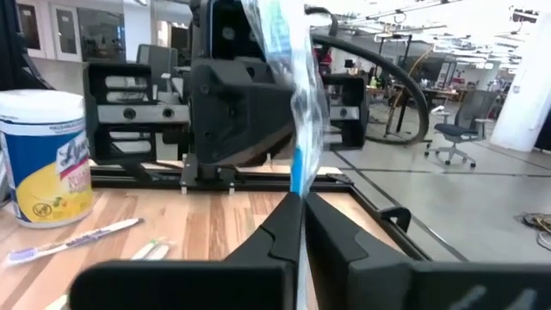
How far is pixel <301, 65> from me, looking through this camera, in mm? 122 millimetres.
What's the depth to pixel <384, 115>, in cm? 569.3 centimetres.
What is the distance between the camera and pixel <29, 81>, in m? 0.507 metres.
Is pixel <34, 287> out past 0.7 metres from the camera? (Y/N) N.
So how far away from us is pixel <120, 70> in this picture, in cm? 15.6 centimetres.
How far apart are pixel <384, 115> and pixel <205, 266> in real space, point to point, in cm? 613.8 centimetres.
